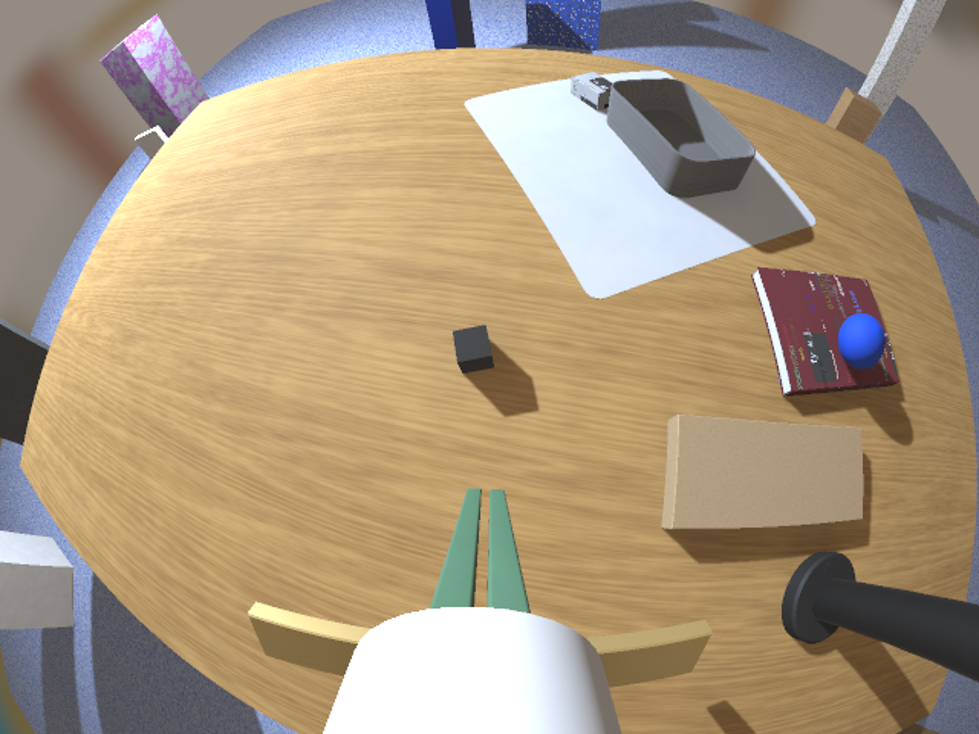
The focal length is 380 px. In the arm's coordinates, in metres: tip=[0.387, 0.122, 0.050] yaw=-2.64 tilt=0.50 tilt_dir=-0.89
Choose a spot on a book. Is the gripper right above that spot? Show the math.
Book: at (813, 331)
Spot straight below the gripper: (501, 496)
Offset right in the image ≈ 0.322 m
Offset up in the image ≈ 0.146 m
Image right, in the arm's axes = (cos(yaw), sin(yaw)) = (cos(-2.64), sin(-2.64)) = (-0.877, -0.481)
Image up, in the arm's axes = (-sin(yaw), cos(yaw)) = (0.481, -0.877)
Move = offset right × image right + offset up × image up = 0.322 × (-0.877, -0.481) + 0.146 × (0.481, -0.877) = (-0.212, -0.283) m
New position = tip + move = (0.387, 0.122) + (-0.212, -0.283) = (0.175, -0.161) m
Length of the move = √((-0.212)² + (-0.283)²) = 0.354 m
Lined up (within 0.02 m)? 0.354 ≥ 0.02, so no
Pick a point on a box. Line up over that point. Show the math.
Box: at (761, 474)
Spot straight below the gripper: (501, 496)
Offset right in the image ≈ 0.216 m
Offset up in the image ≈ 0.008 m
Image right, in the arm's axes = (cos(yaw), sin(yaw)) = (cos(-2.64), sin(-2.64)) = (-0.877, -0.481)
Image up, in the arm's axes = (-sin(yaw), cos(yaw)) = (0.481, -0.877)
Move = offset right × image right + offset up × image up = 0.216 × (-0.877, -0.481) + 0.008 × (0.481, -0.877) = (-0.186, -0.111) m
New position = tip + move = (0.387, 0.122) + (-0.186, -0.111) = (0.201, 0.011) m
Length of the move = √((-0.186)² + (-0.111)²) = 0.217 m
Lined up already (within 0.02 m)? 0.217 ≥ 0.02, so no
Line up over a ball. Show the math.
Ball: at (861, 341)
Spot straight below the gripper: (501, 496)
Offset right in the image ≈ 0.348 m
Offset up in the image ≈ 0.116 m
Image right, in the arm's axes = (cos(yaw), sin(yaw)) = (cos(-2.64), sin(-2.64)) = (-0.877, -0.481)
Image up, in the arm's axes = (-sin(yaw), cos(yaw)) = (0.481, -0.877)
Move = offset right × image right + offset up × image up = 0.348 × (-0.877, -0.481) + 0.116 × (0.481, -0.877) = (-0.249, -0.269) m
New position = tip + move = (0.387, 0.122) + (-0.249, -0.269) = (0.138, -0.147) m
Length of the move = √((-0.249)² + (-0.269)²) = 0.367 m
Lined up already (within 0.02 m)? 0.367 ≥ 0.02, so no
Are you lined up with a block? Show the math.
Block: at (473, 349)
Spot straight below the gripper: (501, 496)
Offset right in the image ≈ -0.025 m
Offset up in the image ≈ 0.115 m
Image right, in the arm's axes = (cos(yaw), sin(yaw)) = (cos(-2.64), sin(-2.64)) = (-0.877, -0.481)
Image up, in the arm's axes = (-sin(yaw), cos(yaw)) = (0.481, -0.877)
Move = offset right × image right + offset up × image up = -0.025 × (-0.877, -0.481) + 0.115 × (0.481, -0.877) = (0.077, -0.089) m
New position = tip + move = (0.387, 0.122) + (0.077, -0.089) = (0.464, 0.033) m
Length of the move = √(0.077² + (-0.089)²) = 0.118 m
Lined up (within 0.02 m)? 0.118 ≥ 0.02, so no
